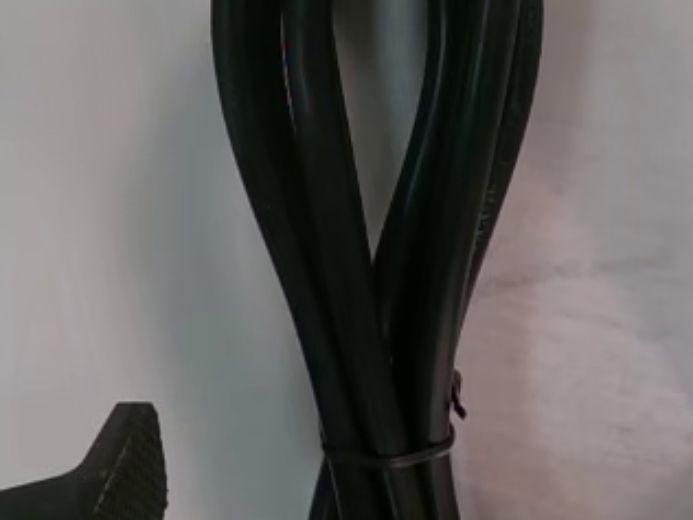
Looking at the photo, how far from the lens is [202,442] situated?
19.4 centimetres

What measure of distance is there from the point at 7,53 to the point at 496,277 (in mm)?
99

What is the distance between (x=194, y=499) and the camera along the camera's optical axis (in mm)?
200

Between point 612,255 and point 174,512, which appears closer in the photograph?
point 612,255

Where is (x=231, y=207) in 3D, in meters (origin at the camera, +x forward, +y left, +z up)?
(0.174, 0.020, 0.009)

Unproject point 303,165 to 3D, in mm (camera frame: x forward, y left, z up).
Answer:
(135, 6, 13)

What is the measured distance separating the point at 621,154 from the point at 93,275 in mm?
104

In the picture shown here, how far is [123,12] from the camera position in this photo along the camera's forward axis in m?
0.17

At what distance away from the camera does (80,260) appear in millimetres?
192

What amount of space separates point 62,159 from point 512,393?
9.5 cm

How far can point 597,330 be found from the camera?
0.15 m

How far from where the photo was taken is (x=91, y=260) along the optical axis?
0.19m

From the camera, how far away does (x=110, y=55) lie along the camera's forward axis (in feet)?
0.57

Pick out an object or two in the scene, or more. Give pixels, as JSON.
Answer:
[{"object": "cable", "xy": [378, 273]}]

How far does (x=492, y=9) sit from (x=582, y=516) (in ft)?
0.30

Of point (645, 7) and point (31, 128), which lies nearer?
point (645, 7)

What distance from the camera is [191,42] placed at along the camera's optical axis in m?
0.17
